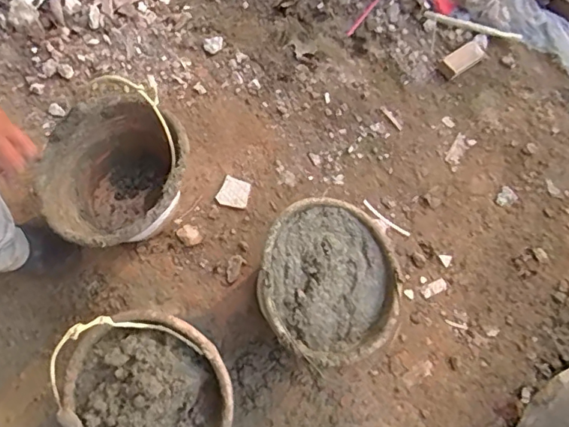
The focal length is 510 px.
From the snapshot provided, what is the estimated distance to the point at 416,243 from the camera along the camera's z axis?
120.4 cm

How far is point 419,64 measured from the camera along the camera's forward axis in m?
1.330

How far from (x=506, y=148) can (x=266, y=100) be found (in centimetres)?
59.8

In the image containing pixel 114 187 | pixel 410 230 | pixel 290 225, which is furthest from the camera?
pixel 410 230

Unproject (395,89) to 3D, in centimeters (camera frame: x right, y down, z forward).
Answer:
(27.2, -31.2, 130.8)

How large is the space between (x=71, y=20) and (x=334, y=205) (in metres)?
0.752

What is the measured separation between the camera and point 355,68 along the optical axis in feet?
4.271

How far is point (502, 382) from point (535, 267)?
0.275 meters

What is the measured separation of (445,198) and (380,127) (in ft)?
0.739

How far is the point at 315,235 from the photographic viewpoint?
3.100ft

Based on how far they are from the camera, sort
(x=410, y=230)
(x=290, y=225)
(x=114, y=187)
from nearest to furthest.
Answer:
(x=290, y=225), (x=114, y=187), (x=410, y=230)

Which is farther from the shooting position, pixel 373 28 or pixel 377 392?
pixel 373 28

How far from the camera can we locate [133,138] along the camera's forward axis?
1.044m

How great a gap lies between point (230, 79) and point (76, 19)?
1.266 ft

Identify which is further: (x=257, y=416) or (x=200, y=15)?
(x=200, y=15)

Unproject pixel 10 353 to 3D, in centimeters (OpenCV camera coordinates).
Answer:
(-53.9, 27.3, 96.7)

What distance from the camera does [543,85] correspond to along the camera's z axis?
1358mm

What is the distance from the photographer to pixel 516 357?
3.752ft

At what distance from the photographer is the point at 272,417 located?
3.301 ft

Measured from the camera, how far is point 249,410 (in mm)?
1002

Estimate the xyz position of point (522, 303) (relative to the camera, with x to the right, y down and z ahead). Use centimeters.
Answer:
(51.9, 19.6, 120.0)

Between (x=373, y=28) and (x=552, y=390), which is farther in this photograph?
(x=373, y=28)

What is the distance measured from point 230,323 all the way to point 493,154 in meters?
0.766
